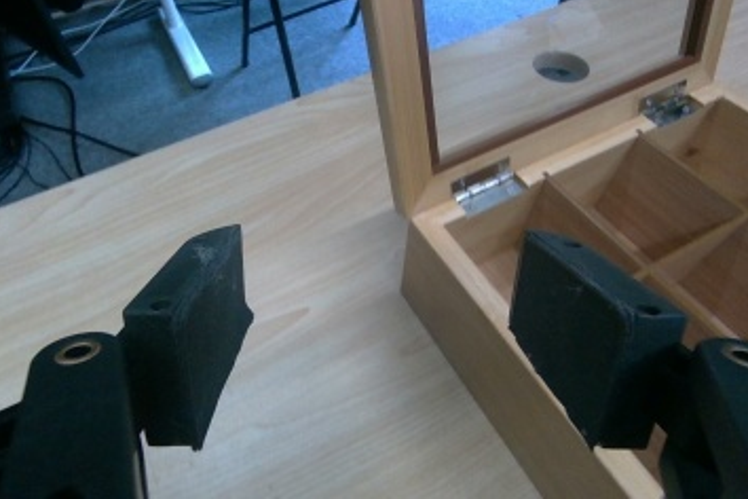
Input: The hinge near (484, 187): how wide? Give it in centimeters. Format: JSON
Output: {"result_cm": 1.9}
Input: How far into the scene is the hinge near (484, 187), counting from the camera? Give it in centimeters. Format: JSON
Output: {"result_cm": 24.1}
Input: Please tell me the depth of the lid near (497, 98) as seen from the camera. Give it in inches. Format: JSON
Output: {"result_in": 9.3}
